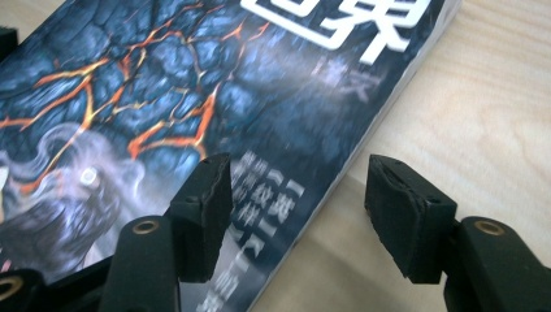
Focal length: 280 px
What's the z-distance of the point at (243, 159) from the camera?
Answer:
9.8cm
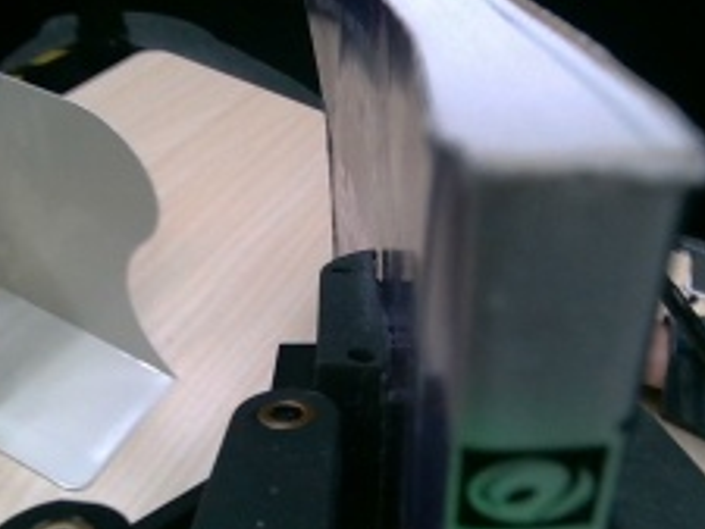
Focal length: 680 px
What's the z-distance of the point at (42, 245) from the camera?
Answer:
37.5cm
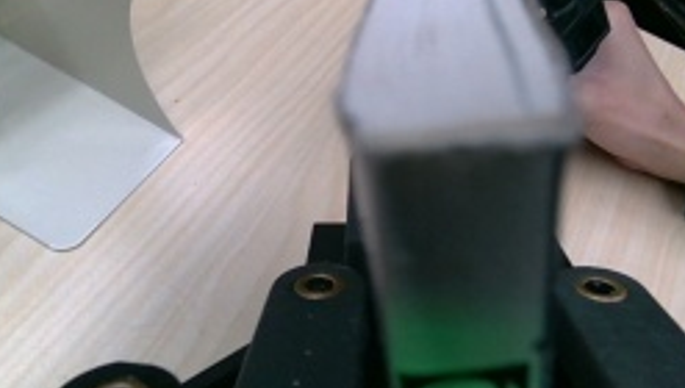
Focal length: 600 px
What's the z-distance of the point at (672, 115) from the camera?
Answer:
33.0cm
